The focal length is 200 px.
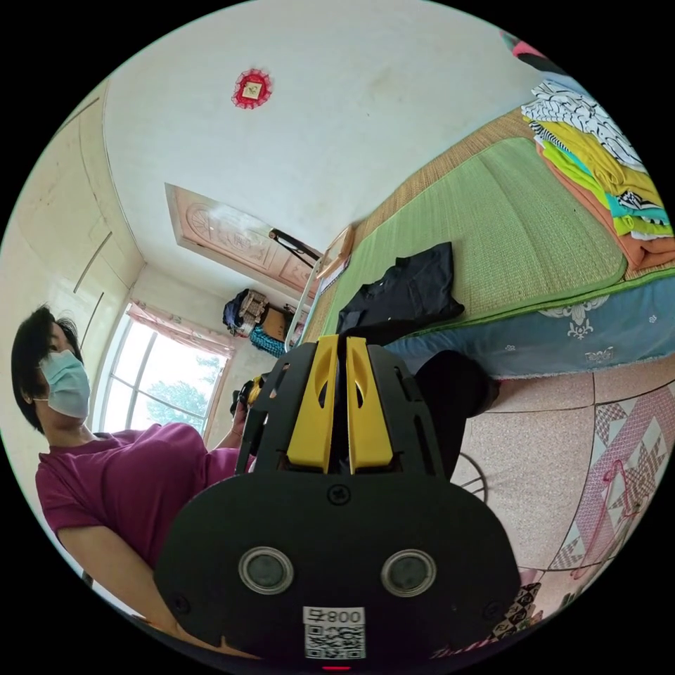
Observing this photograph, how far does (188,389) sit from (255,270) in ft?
9.329

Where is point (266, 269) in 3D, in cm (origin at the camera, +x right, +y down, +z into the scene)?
(-115.7, -111.3, 278.3)

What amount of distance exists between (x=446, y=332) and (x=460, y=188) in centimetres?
71.1

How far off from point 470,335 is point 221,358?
13.961ft

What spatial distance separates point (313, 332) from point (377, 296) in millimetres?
739

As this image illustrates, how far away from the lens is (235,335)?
3.511m

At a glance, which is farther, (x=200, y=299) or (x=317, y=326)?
(x=200, y=299)

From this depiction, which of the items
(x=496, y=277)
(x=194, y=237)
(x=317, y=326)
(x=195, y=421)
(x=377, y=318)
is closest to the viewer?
(x=496, y=277)

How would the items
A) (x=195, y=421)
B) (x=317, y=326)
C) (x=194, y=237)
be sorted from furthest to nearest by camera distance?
(x=195, y=421) > (x=194, y=237) > (x=317, y=326)

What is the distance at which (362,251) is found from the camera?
1317 mm

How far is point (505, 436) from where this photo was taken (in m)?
0.690

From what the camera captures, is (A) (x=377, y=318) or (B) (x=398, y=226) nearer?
(A) (x=377, y=318)

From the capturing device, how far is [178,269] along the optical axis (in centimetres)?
293.6

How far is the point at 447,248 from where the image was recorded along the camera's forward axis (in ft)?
1.885

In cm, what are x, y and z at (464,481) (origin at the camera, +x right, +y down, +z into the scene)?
(63.9, 72.8, 75.1)

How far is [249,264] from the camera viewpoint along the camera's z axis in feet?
9.017

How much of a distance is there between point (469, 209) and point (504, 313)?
19.28 inches

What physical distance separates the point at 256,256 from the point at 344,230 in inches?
61.39

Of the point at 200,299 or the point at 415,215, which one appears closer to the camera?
the point at 415,215

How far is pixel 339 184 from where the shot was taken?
1262mm

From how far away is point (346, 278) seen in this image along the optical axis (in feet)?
4.512

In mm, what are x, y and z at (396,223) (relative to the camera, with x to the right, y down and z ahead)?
(324, -698, 1017)

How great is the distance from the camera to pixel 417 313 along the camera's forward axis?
0.613m
